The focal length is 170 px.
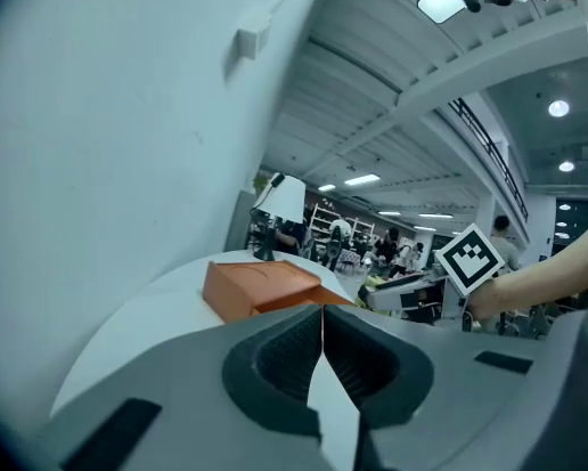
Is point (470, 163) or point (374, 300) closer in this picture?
point (374, 300)

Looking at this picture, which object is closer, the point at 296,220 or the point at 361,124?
the point at 296,220

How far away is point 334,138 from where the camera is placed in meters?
2.800

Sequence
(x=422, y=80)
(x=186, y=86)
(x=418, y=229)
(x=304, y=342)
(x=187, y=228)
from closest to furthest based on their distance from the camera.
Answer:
(x=304, y=342), (x=186, y=86), (x=187, y=228), (x=422, y=80), (x=418, y=229)

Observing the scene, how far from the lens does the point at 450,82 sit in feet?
2.297

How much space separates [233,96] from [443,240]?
509.3 centimetres

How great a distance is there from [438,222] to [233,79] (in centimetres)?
499.4

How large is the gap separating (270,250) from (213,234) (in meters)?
0.297

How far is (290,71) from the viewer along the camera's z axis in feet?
3.688

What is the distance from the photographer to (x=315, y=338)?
96 mm

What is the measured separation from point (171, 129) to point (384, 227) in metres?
4.750

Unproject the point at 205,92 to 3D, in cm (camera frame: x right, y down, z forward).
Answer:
(-18.7, -27.5, 26.5)

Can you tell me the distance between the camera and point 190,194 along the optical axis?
0.414 m

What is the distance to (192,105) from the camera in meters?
0.247

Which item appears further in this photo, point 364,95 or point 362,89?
point 364,95

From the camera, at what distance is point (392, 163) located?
2.837 metres

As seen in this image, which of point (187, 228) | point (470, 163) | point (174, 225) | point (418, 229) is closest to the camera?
point (174, 225)

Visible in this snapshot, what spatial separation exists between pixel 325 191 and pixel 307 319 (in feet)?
14.573

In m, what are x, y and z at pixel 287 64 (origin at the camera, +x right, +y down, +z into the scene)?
(-0.091, -1.185, 0.885)

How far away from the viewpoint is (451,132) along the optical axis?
4.520ft

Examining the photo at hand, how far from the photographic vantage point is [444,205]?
3.229 m

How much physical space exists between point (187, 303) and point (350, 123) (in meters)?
2.846

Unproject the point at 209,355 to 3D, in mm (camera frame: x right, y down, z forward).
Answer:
(-31, 42, 53)
